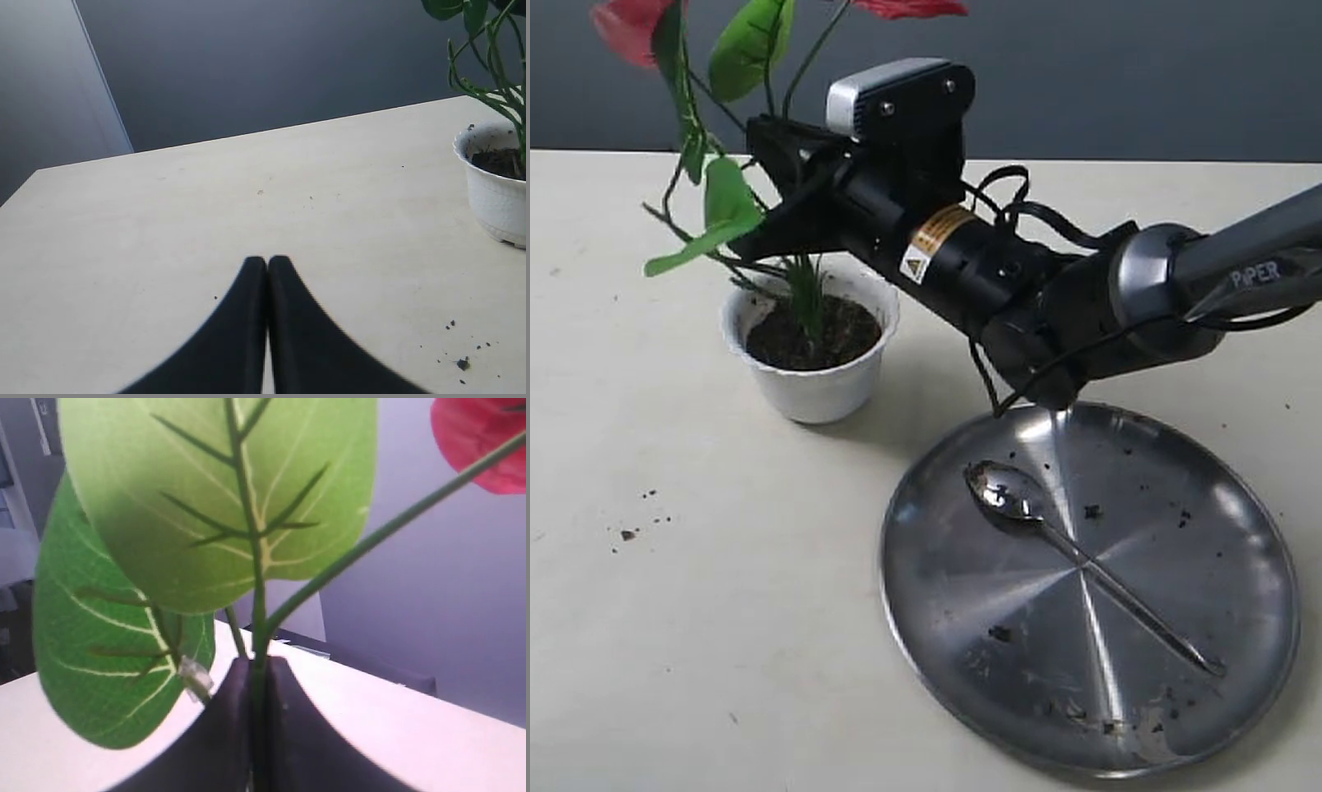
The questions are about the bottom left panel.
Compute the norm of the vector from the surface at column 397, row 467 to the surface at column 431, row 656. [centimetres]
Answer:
34 cm
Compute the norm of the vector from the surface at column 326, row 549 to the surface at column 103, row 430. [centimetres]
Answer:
6 cm
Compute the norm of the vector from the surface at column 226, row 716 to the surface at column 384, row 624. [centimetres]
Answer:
74 cm
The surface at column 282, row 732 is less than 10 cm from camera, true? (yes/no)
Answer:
Yes
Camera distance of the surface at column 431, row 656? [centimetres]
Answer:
73 cm
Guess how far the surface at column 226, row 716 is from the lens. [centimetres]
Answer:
8 cm
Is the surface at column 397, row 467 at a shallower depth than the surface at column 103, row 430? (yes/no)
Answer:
No
